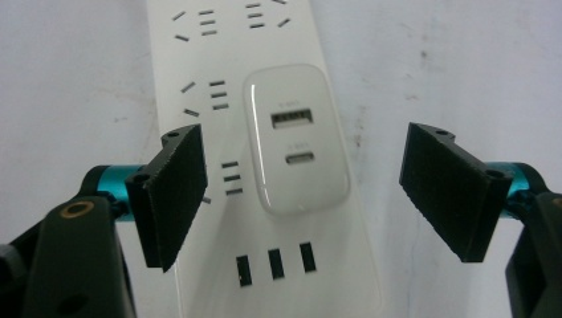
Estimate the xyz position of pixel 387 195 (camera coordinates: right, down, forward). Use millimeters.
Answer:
(60, 21, 163)

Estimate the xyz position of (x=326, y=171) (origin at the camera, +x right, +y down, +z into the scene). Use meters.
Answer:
(0.021, 0.006, 0.134)

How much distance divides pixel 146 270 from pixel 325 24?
0.591ft

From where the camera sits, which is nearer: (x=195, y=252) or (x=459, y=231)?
(x=459, y=231)

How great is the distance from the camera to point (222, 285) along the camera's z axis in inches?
4.76

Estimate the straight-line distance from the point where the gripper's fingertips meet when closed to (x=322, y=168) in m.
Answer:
0.02

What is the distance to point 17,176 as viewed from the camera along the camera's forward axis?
6.20 inches

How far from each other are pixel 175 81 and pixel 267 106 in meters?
0.05

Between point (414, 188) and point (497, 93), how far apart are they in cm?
13.1

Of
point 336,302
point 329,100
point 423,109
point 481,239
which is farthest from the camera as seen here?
point 423,109

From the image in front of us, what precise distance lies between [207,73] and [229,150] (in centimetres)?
4.2

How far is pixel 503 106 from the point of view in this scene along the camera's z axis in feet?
0.58

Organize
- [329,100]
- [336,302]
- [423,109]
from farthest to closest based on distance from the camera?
[423,109]
[329,100]
[336,302]

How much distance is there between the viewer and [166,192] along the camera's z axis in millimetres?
80

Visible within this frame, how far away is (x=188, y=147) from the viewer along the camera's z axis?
3.78 inches

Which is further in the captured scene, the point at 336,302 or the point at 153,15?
the point at 153,15

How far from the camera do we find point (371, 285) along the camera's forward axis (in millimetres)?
123

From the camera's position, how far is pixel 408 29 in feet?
0.62

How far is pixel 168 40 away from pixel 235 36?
1.33 inches

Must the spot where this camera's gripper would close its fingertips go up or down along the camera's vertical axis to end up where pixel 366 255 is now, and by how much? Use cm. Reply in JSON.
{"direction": "down", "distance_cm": 3.6}

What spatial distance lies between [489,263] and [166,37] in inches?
8.27

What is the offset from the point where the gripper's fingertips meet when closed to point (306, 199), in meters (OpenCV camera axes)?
(0.003, 0.012, 0.018)

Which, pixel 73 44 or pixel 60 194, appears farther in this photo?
pixel 73 44

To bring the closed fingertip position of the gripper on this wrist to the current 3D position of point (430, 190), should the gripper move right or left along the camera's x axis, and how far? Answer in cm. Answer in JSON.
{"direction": "right", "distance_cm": 3.8}

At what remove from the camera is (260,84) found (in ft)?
0.47

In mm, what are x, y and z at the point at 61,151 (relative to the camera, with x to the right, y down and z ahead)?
(-124, -4, 162)

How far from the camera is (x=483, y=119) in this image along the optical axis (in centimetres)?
17.5
